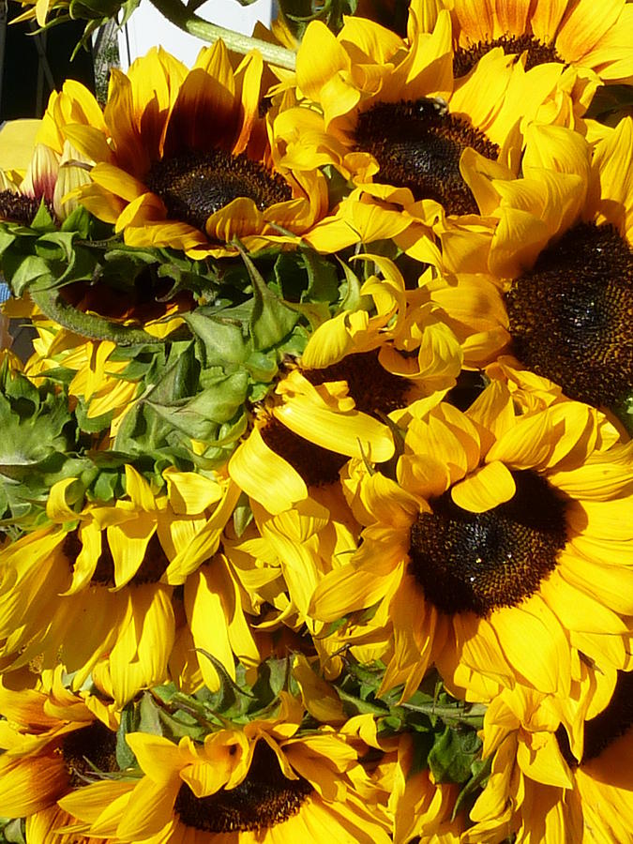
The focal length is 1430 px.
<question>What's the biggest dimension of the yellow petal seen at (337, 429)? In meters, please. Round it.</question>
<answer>0.05</answer>
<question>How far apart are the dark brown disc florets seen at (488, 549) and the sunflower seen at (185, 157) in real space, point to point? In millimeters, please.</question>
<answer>214</answer>
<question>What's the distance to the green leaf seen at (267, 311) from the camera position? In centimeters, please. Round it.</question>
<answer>53</answer>
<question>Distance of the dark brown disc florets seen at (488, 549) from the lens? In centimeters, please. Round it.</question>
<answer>60</answer>
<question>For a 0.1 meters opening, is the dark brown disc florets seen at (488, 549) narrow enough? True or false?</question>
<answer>True</answer>
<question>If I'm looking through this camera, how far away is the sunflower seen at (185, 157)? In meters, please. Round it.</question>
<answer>0.62</answer>
